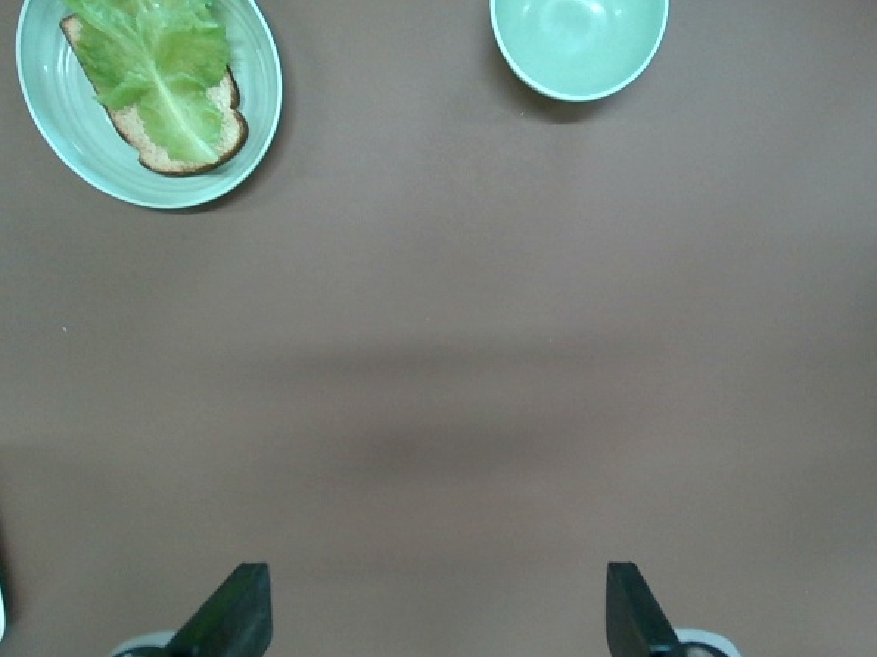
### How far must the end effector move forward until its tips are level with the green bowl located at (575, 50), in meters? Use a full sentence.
Measured along the approach axis, the fingertips are short of the green bowl located at (575, 50) by 0.327 meters.

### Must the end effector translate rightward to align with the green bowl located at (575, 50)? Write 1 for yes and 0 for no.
1

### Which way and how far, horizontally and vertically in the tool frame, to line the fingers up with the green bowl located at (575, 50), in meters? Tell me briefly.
Shift 0.091 meters right and 0.288 meters up.

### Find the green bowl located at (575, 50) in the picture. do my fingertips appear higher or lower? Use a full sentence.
In the picture, the fingertips appear lower than the green bowl located at (575, 50).

